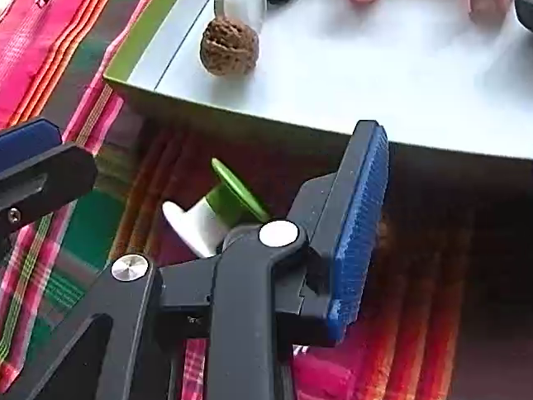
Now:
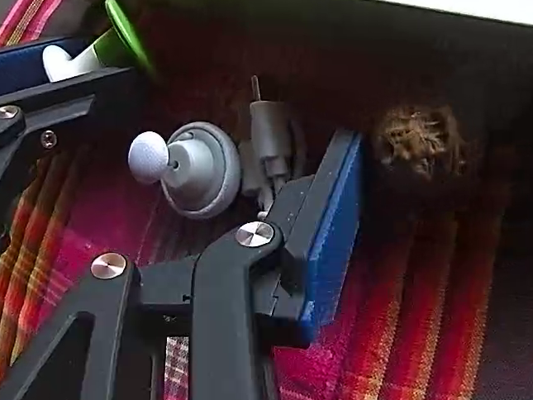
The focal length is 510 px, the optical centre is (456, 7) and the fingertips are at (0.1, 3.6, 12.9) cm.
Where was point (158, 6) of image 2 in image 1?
[201, 129]
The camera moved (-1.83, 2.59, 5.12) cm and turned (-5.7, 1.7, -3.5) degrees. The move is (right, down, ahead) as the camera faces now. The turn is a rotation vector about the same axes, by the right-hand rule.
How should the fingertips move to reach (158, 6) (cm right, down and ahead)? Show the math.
Match in image 1: (201, 129)
Lens distortion: too large to triangulate
Depth by eye ≈ 15.0 cm
Right of the camera ≈ -10.0 cm
Down from the camera ≈ -0.1 cm
From the fingertips = (right, down, depth) - fingertips = (-10.0, -0.1, 15.0) - (0.1, 3.6, 12.9) = (-10.1, -3.7, 2.1) cm
Is that point where the fingertips would close? no
